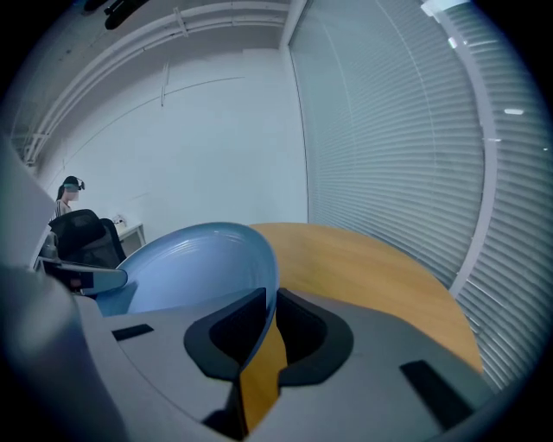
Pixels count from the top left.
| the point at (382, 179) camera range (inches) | 15.5 |
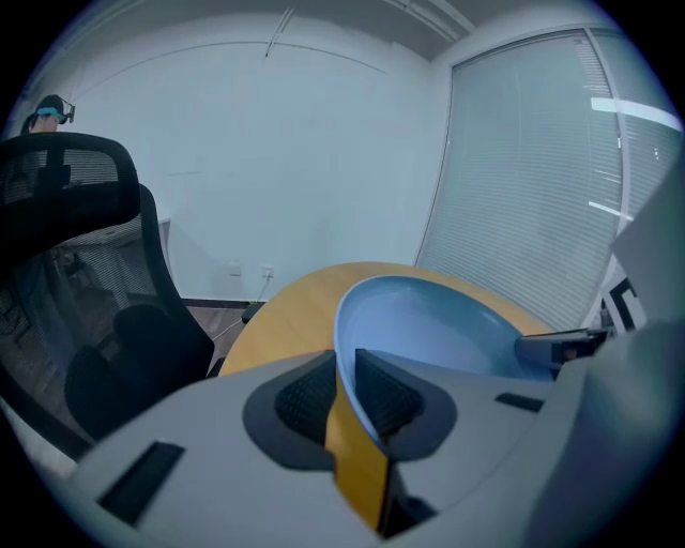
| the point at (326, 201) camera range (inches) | 39.7 |
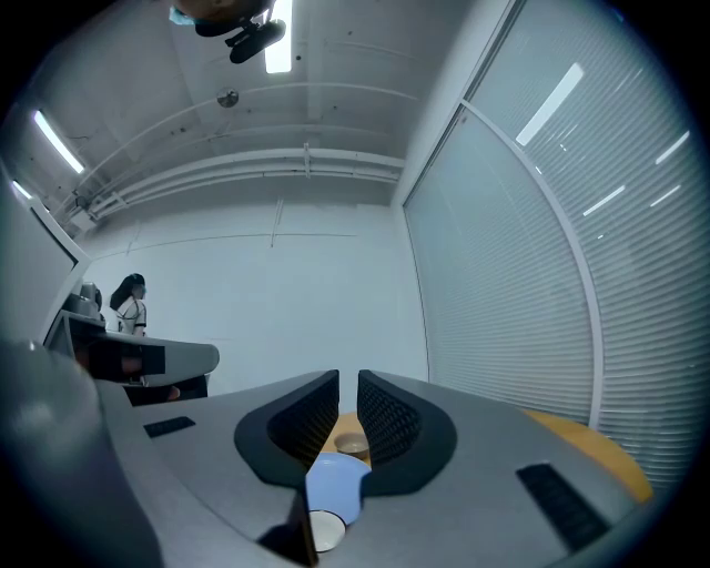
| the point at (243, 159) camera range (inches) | 41.8 |
